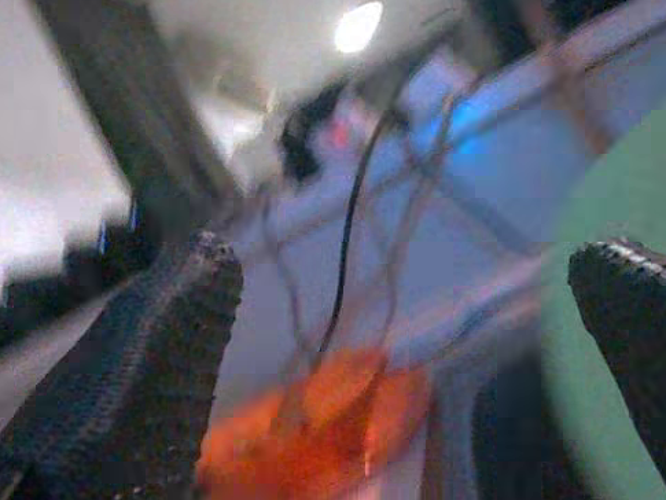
The spot at pixel column 210, row 312 is how far from the camera? Around 9.1 cm
Tell me the distance from the viewpoint to the spot at pixel column 643, row 396. Around 8.2 cm
Checking: how far is the spot at pixel column 319, row 423 from my camera right now? Around 41.1 cm
Pick the farther one: the spot at pixel column 453, row 419 or the spot at pixel column 435, row 345. The spot at pixel column 435, row 345
how far the spot at pixel column 105, row 392 from the spot at pixel column 453, row 419 Around 41.7 cm
distance camera the spot at pixel column 128, row 341 Around 7.1 cm
Compute the depth of the spot at pixel column 105, row 392 in camera coordinates. Around 6.5 cm
